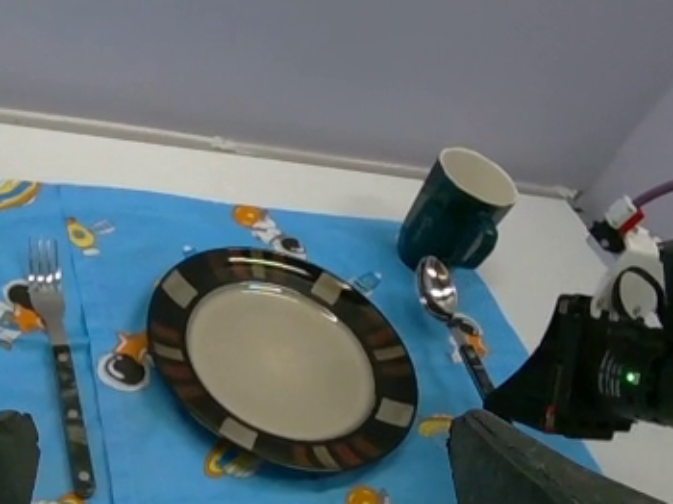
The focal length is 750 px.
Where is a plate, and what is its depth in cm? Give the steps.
Position in the image: (270, 347)
Edge pixels: (155, 294), (411, 423)
Span in pixels = √((411 − 155)² + (423 − 294)²) = 287 px
Real span ≈ 21.9 cm
Distance from the camera = focal length × real span / span in pixels = 750 × 21.9 / 287 = 57.2 cm
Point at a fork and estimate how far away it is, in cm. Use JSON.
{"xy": [43, 251], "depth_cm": 58.5}
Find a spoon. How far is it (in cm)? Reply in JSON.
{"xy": [435, 287], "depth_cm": 69.3}
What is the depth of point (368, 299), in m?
0.660
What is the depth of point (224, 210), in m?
0.709
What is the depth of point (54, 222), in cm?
61.4
